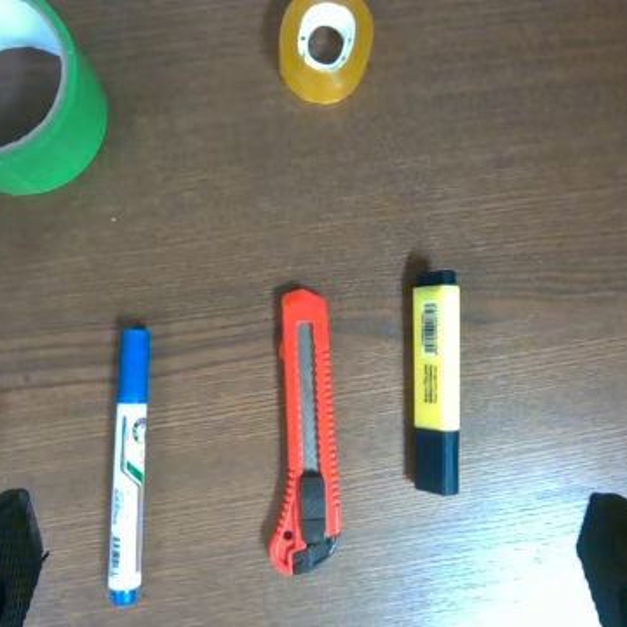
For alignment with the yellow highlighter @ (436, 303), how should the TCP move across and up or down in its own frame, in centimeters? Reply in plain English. To line the gripper up with the yellow highlighter @ (436, 303) in its own frame, it should move 6 centimeters right and 5 centimeters down.
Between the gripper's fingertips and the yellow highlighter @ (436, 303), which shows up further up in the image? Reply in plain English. The yellow highlighter @ (436, 303) is further up in the image.
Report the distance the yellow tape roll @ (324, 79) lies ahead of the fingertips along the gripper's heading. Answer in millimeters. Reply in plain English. The approach-axis offset between the TCP and the yellow tape roll @ (324, 79) is 258 millimeters.
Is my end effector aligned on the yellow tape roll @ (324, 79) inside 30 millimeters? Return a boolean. false
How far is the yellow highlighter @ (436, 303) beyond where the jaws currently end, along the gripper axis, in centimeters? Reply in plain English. Moving straight along its axis, the tool tip reaches the level of the yellow highlighter @ (436, 303) after 20 centimeters.
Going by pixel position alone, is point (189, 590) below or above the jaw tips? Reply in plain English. Point (189, 590) appears below the jaw tips in the camera image.
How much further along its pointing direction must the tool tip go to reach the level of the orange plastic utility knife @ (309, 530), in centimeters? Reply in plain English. The axial distance from the jaws to the orange plastic utility knife @ (309, 530) is 15 centimeters.
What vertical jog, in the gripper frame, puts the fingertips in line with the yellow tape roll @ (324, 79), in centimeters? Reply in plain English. In the tool frame, the vertical correction needed to align with the yellow tape roll @ (324, 79) is 6 centimeters up.
